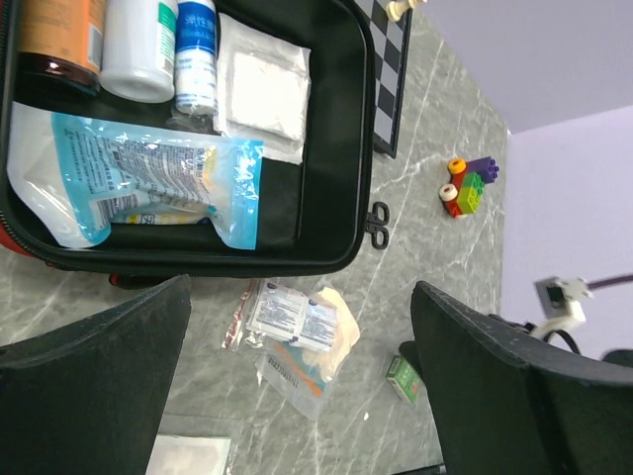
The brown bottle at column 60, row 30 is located 20 cm from the end effector's fingertips.
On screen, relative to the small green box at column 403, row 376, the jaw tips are higher.
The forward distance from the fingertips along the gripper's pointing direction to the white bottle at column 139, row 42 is 17 cm.
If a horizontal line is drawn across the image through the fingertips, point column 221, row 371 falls below it.
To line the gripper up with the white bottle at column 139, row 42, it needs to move 11 cm left.
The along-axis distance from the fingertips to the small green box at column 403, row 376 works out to 10 cm.
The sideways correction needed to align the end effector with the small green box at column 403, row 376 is 12 cm right.
